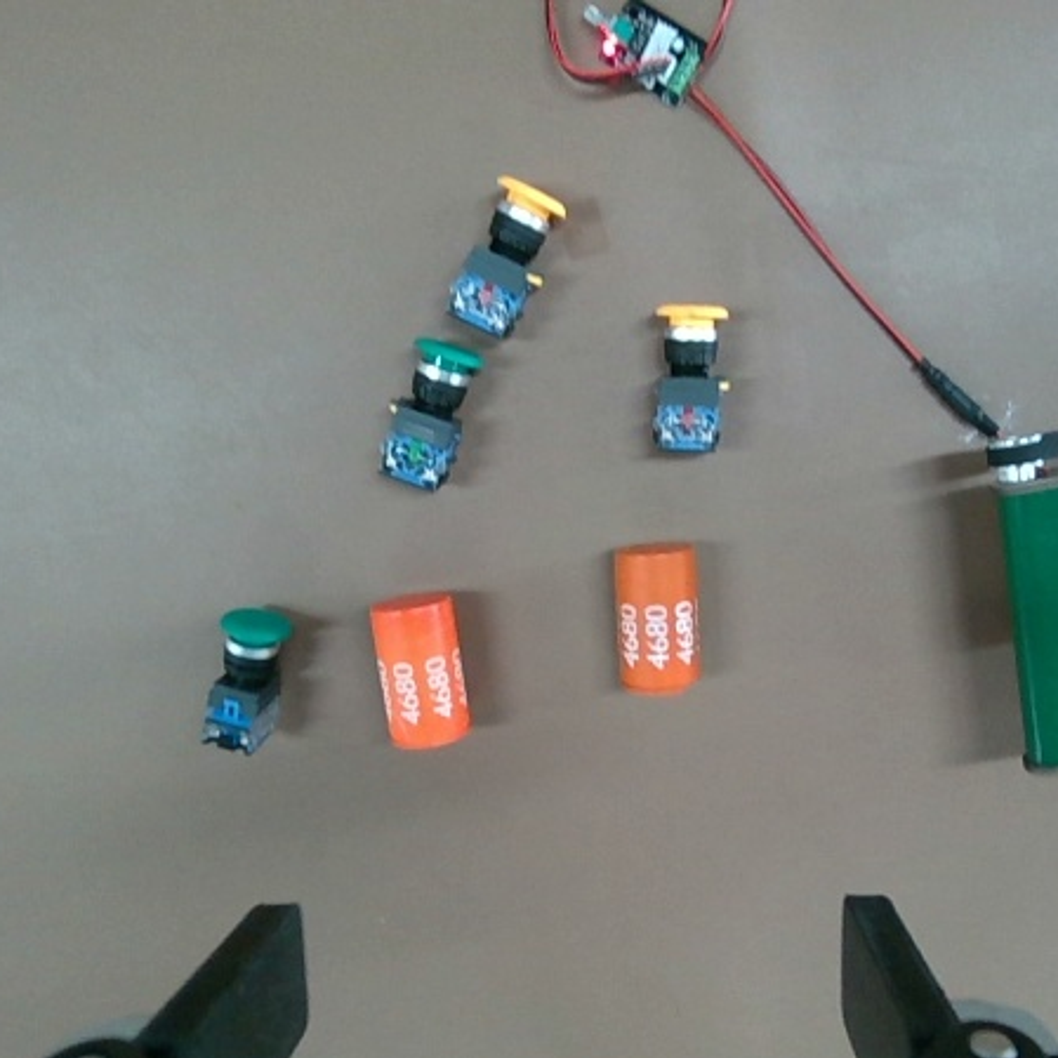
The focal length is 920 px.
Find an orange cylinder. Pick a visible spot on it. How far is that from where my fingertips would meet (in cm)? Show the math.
Where the fingertips would meet: at (579, 920), depth ≈ 16.4 cm
Orange cylinder: at (418, 646), depth ≈ 50.3 cm
Ahead = object depth - fingertip depth = 50.3 - 16.4 = 33.9 cm
Right of the fingertips ≈ -11.0 cm
Down from the fingertips ≈ -2.3 cm
Straight-line distance = √(ahead² + right² + down²) = √(33.9² + (-11.0)² + (-2.3)²) = 35.7 cm
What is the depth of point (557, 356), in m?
0.515
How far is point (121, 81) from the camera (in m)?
0.486
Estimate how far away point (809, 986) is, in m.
0.588
